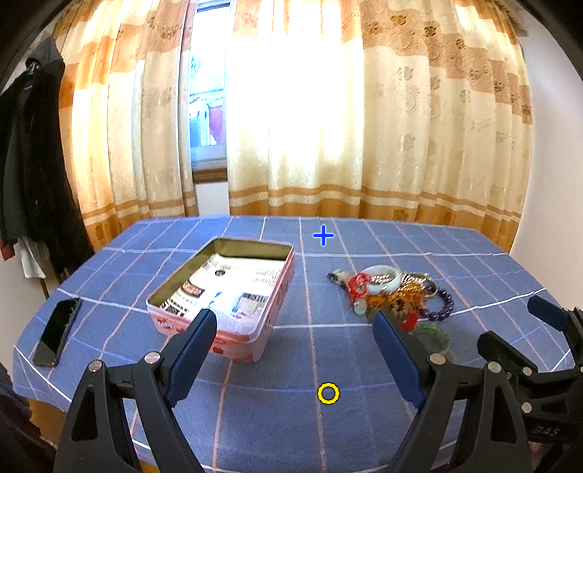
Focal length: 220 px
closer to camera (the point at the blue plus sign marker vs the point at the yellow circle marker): The point at the yellow circle marker.
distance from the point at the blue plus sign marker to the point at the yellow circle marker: 372 mm.
